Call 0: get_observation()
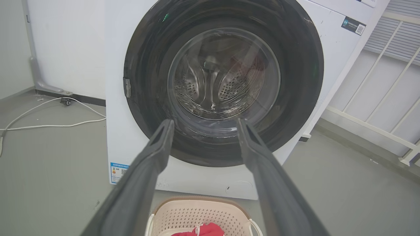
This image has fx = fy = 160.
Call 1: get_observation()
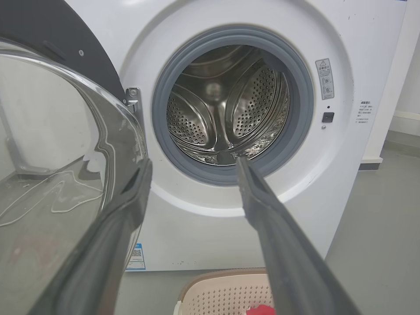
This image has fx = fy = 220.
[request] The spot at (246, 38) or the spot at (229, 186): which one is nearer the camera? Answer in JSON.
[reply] {"answer": "spot at (246, 38)"}
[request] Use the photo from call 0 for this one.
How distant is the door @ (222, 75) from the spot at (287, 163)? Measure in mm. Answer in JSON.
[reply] {"answer_mm": 835}
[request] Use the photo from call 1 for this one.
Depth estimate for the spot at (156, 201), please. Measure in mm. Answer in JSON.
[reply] {"answer_mm": 515}
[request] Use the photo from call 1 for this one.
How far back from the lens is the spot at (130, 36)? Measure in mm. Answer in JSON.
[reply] {"answer_mm": 362}
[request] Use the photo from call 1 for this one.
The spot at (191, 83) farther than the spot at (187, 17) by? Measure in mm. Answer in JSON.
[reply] {"answer_mm": 405}
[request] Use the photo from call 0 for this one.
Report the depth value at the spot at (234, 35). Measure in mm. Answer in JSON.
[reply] {"answer_mm": 391}
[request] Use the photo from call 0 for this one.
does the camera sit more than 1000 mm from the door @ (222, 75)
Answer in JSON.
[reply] {"answer": false}
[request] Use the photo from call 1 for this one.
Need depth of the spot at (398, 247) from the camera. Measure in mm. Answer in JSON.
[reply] {"answer_mm": 760}
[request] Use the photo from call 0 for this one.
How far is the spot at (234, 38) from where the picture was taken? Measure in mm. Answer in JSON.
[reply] {"answer_mm": 401}
